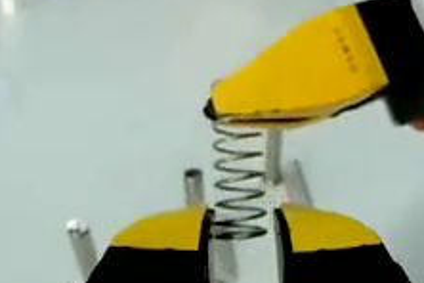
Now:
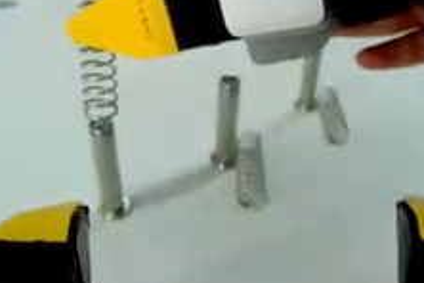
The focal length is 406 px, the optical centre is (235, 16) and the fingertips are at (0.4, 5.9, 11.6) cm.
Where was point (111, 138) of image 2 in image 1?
[88, 235]
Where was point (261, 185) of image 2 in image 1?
[231, 264]
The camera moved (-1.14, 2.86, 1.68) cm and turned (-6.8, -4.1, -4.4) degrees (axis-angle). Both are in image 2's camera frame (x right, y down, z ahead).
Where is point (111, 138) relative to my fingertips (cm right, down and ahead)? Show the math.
In image 1: (88, 235)
Lens distortion: too large to triangulate
Depth by eye ~ 17.0 cm
Right of the camera ~ -5.6 cm
Down from the camera ~ 5.5 cm
Offset = (right, down, depth) - fingertips = (-5.6, 5.5, 17.0) - (0.4, 5.9, 11.6) = (-6.0, -0.4, 5.4) cm
Would closing now pinch that exact spot? no
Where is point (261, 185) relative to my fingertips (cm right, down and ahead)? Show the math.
In image 1: (231, 264)
Lens distortion: too large to triangulate
Depth by eye ~ 21.2 cm
Right of the camera ~ 1.4 cm
Down from the camera ~ 9.4 cm
Offset = (right, down, depth) - fingertips = (1.4, 9.4, 21.2) - (0.4, 5.9, 11.6) = (1.0, 3.5, 9.6) cm
Would closing now pinch that exact spot? no
